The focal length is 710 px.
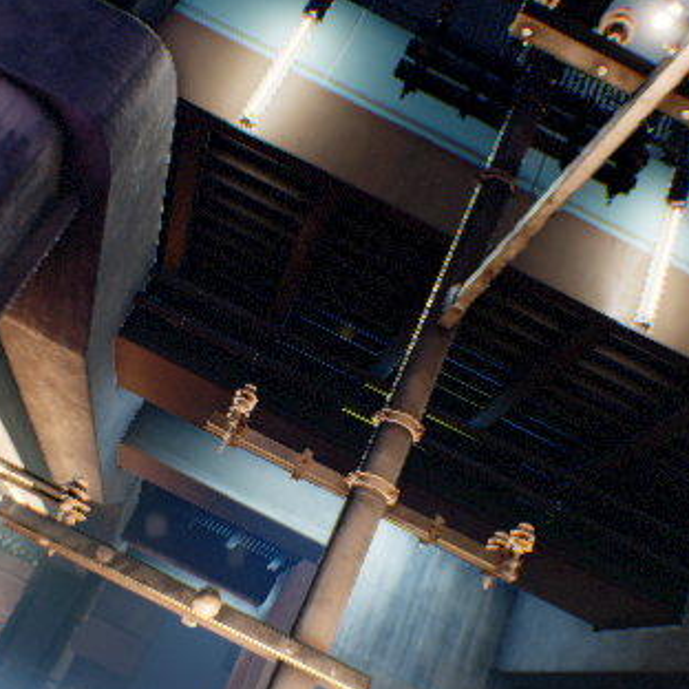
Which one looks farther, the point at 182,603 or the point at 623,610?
the point at 623,610

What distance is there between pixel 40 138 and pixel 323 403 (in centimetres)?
567

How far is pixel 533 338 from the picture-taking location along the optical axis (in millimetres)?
9682

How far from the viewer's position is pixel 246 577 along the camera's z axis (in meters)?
25.2

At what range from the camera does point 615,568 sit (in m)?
11.1

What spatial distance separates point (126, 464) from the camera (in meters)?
16.4

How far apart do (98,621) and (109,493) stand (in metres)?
30.0

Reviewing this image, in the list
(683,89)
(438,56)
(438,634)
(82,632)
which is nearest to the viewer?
(683,89)

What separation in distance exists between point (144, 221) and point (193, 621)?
6.62 meters

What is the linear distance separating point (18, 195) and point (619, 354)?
7332 millimetres

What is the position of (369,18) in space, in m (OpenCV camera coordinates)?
(0.24, -4.02, 9.42)

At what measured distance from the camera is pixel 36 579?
31.9 m

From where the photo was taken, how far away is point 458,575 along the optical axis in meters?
15.9

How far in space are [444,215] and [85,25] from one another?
4.30 meters

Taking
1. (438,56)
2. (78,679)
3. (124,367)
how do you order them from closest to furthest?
(438,56) < (124,367) < (78,679)

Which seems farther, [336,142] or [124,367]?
[124,367]

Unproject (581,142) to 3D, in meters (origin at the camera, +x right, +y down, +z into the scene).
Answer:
(1.64, -1.39, 5.41)

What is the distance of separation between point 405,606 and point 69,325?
32.9ft

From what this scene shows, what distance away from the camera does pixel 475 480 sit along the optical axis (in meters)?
11.0

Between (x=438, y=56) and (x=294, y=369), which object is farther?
(x=294, y=369)

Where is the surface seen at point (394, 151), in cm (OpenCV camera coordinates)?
(52, -221, 867)

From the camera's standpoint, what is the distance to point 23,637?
30.4 m

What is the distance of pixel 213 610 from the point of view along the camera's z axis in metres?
2.82
